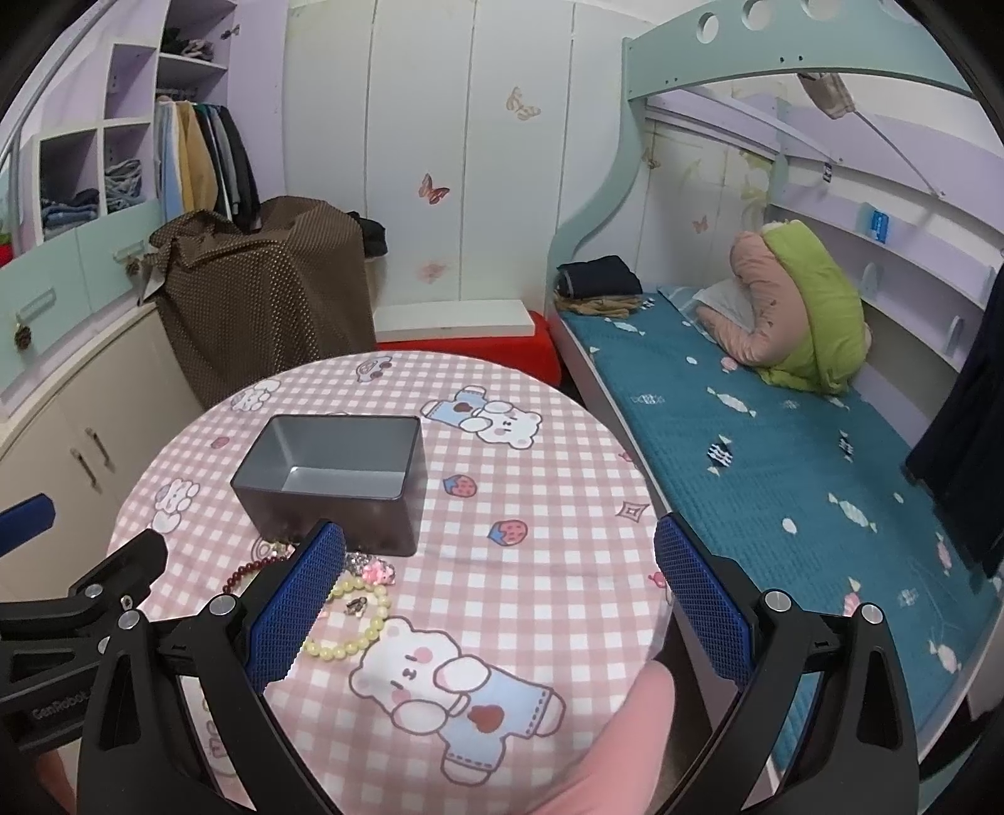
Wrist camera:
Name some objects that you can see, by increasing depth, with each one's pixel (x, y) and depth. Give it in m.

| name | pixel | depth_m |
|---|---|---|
| yellow bead bracelet | [349, 585] | 0.258 |
| gray metal box | [366, 476] | 0.352 |
| brown dotted cloth | [237, 310] | 0.806 |
| folded black clothing | [374, 243] | 1.324 |
| folded black clothing | [607, 276] | 1.414 |
| red storage stool | [536, 355] | 1.462 |

